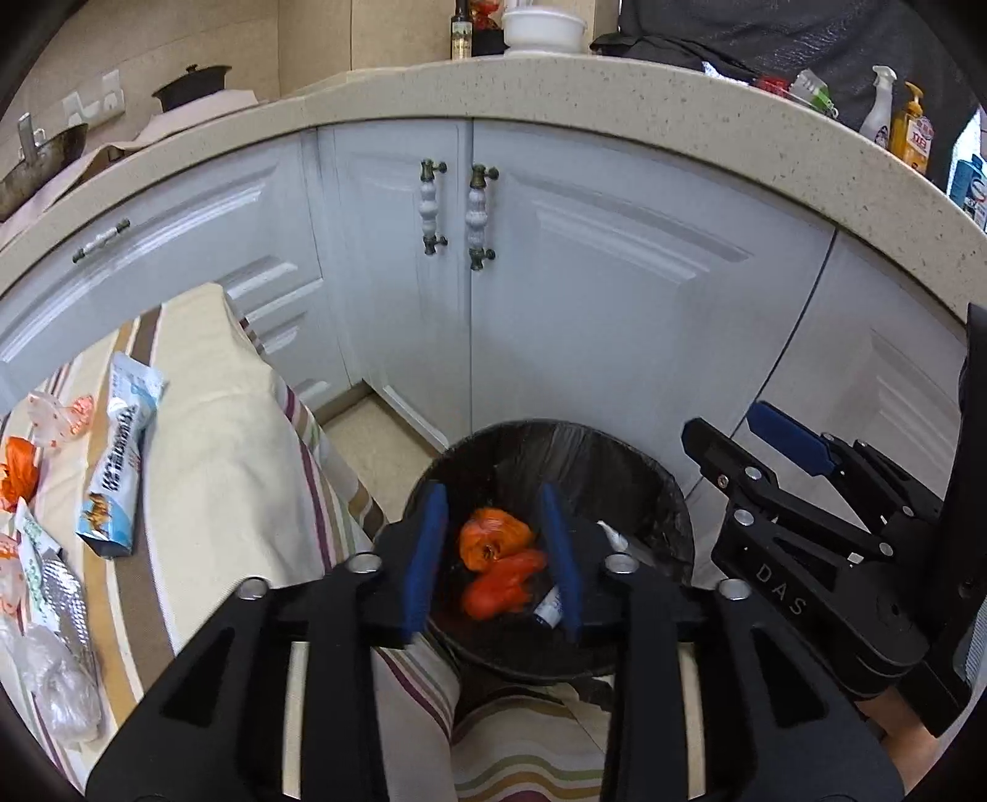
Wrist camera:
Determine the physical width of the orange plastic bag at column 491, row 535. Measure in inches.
Maybe 2.9 inches.
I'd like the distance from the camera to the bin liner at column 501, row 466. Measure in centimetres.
Depth: 42.6 centimetres.
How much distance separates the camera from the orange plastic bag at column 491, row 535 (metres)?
Maybe 0.383 metres.
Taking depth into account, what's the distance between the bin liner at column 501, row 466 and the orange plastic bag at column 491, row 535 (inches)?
3.2 inches or so.
